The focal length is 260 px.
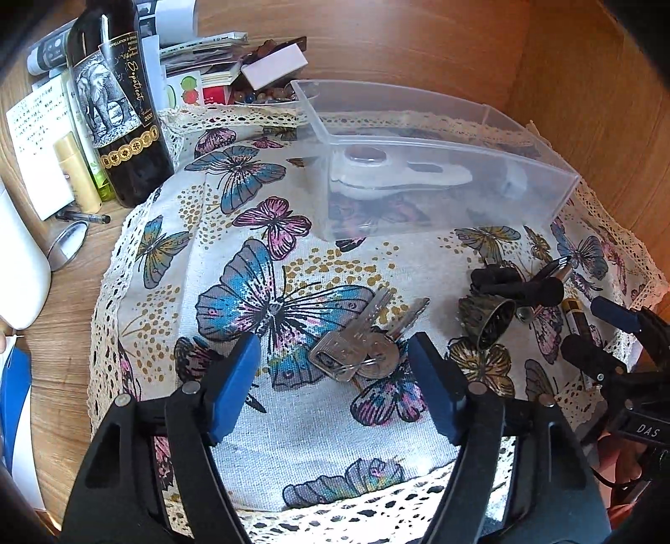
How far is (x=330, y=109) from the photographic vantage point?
0.831ft

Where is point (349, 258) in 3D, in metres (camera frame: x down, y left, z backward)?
(-0.007, -0.009, -0.156)

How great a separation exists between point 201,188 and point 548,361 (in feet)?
0.949

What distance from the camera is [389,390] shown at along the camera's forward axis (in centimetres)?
11.0

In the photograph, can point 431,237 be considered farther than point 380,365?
Yes

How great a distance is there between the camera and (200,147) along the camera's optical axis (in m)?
0.220

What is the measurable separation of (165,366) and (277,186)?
14.8 centimetres

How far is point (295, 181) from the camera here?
196 millimetres

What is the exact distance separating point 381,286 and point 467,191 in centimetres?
8.8

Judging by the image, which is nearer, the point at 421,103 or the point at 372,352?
the point at 372,352

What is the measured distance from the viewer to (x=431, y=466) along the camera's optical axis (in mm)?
85

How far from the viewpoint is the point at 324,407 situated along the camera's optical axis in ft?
0.335

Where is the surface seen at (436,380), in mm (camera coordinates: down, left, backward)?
(37, -34, -76)

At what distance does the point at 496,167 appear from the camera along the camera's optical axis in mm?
134

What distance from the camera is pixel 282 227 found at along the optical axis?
0.165 meters

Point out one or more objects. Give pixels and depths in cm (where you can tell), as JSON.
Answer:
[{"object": "small mirror", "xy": [67, 249]}, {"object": "butterfly cloth", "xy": [268, 234], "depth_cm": 16.2}, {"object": "wine bottle", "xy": [113, 105]}]

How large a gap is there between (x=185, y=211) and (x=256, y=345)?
0.445 feet

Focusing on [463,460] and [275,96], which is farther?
[275,96]
